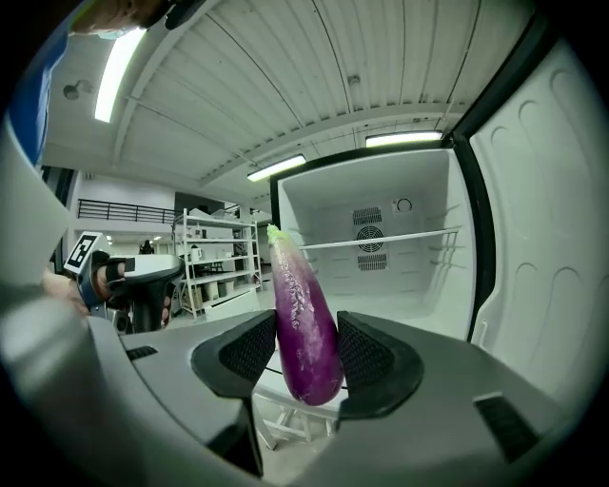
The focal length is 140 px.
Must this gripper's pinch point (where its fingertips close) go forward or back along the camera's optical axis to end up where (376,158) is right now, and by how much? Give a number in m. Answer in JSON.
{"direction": "forward", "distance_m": 0.128}

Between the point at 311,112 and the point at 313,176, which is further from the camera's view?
the point at 311,112

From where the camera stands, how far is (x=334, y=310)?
45.2 cm

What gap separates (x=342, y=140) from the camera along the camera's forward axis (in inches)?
87.10

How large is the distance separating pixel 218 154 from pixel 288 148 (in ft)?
4.313

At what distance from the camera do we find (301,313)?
9.3 centimetres

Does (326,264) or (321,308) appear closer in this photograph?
(321,308)

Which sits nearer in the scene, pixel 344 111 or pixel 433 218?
pixel 433 218

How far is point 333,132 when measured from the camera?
2015 mm

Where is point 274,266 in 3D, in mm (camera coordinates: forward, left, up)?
(113, 26, -19)

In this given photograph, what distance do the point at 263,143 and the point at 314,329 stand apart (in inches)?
109.99

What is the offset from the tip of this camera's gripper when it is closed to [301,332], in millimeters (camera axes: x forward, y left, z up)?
(-20, -3, -7)

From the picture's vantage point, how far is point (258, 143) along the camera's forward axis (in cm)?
209.7

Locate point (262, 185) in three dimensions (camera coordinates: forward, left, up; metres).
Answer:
(3.669, 1.215, 1.578)

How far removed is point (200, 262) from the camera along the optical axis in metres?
2.438

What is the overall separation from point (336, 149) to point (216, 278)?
3.570 m

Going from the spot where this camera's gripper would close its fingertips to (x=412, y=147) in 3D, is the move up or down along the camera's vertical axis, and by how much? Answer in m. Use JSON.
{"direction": "up", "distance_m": 0.233}

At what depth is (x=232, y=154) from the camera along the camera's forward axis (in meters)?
2.251

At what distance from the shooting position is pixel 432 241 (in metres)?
0.319

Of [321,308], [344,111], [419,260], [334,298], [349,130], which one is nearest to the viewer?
[321,308]

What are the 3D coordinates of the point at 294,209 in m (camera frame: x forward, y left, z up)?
(0.350, 0.030, 0.082)

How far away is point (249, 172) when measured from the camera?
2.955 m

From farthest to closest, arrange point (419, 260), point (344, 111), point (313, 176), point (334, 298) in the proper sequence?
1. point (344, 111)
2. point (334, 298)
3. point (419, 260)
4. point (313, 176)

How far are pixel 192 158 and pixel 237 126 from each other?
1.185 metres

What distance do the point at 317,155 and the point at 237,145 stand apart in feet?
5.036

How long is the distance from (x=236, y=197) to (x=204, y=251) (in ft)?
6.509

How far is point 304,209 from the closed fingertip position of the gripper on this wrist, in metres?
0.332
